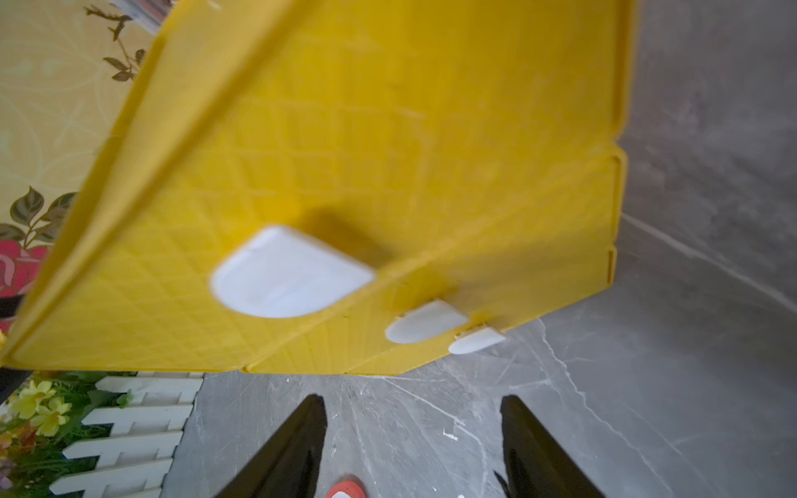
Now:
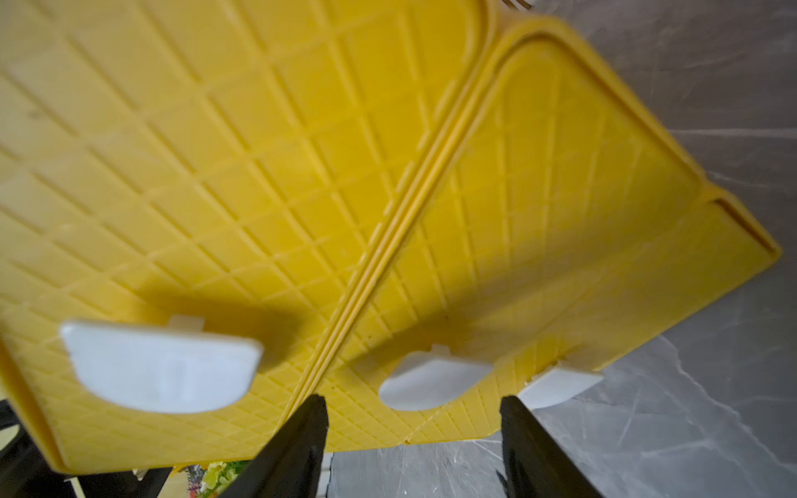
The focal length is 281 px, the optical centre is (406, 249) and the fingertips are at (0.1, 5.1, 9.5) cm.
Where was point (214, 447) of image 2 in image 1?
[198, 355]
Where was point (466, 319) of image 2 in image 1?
[460, 286]
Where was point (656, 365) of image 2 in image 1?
[531, 335]
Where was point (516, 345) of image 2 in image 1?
[477, 310]
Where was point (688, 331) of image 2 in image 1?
[554, 318]
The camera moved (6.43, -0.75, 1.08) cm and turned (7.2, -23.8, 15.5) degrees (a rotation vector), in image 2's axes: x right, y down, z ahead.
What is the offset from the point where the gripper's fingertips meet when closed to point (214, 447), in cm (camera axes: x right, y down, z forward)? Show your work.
Same point in image 1: (198, 355)
Lens distortion: small
Without the rotation = (198, 355) rotated by (-7.2, 23.8, -15.5) degrees = (369, 408)
Disparity in x = 369 - 214 = 155 px
Pixels from centre = 369 - 406 = -37 px
Depth = (focal length * move right - pixels from centre * move ahead) / disparity = (281 * 6.43 - (-37) * 1.08) / 155 = (1806.83 - (-39.96)) / 155 = 1846.79 / 155 = 11.9 cm
Right of the camera: about -8.2 cm
Down from the camera: about 7.8 cm
Offset = (right, down, depth) - fingertips = (-8.2, 7.8, 11.9) - (0.1, 5.1, 9.5) = (-8.3, 2.7, 2.4) cm
If I closed now, would that point be between the fingertips? no
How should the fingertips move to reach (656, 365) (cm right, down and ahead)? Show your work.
Same point in image 1: (531, 335)
Lens distortion: small
Without the rotation = (531, 335) rotated by (-7.2, 23.8, -15.5) degrees = (766, 344)
Disparity in x = 766 - 656 = 110 px
Pixels from centre = 766 - 406 = 360 px
Depth = (focal length * move right - pixels from centre * move ahead) / disparity = (281 * 6.43 - 360 * 1.08) / 110 = (1806.83 - 388.8) / 110 = 1418.03 / 110 = 12.9 cm
Right of the camera: about 11.5 cm
Down from the camera: about 5.0 cm
Offset = (right, down, depth) - fingertips = (11.5, 5.0, 12.9) - (0.1, 5.1, 9.5) = (11.4, -0.1, 3.4) cm
If I closed now, would that point be between the fingertips? no
